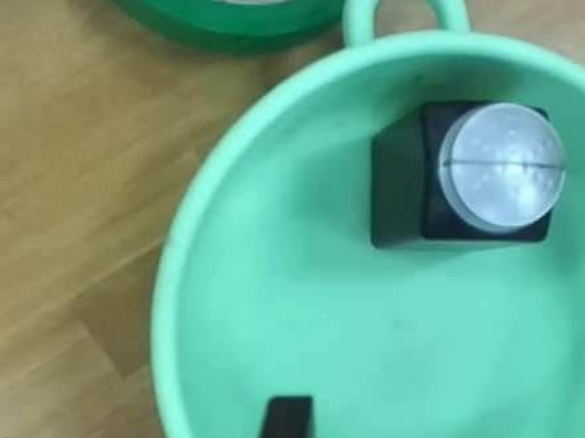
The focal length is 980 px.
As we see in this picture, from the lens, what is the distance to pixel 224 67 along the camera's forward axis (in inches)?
11.46

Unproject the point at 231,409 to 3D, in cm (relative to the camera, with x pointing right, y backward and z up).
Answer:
(-1.7, -27.7, -5.4)

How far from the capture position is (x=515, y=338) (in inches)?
11.75

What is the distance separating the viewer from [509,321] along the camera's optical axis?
29.8 centimetres

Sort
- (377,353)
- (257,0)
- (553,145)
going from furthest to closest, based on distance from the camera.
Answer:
(377,353) > (257,0) > (553,145)

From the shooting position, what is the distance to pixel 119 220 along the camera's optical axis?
0.930 feet

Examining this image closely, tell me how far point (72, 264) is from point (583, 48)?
169mm

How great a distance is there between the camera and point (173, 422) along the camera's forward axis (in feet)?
0.749

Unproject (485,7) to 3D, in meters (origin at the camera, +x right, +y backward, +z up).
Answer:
(0.060, -0.305, 0.065)

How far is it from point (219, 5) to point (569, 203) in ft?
0.384

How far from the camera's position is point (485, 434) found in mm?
295

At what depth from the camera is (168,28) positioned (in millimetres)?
274

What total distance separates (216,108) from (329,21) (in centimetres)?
4.2

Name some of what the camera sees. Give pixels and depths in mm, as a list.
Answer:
- green tape roll (224, 23): 266 mm
- green bowl (416, 364): 293 mm

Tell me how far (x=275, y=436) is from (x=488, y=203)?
10.8cm

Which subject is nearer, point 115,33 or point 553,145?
point 553,145

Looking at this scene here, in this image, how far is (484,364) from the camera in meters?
0.296

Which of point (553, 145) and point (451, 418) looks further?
point (451, 418)
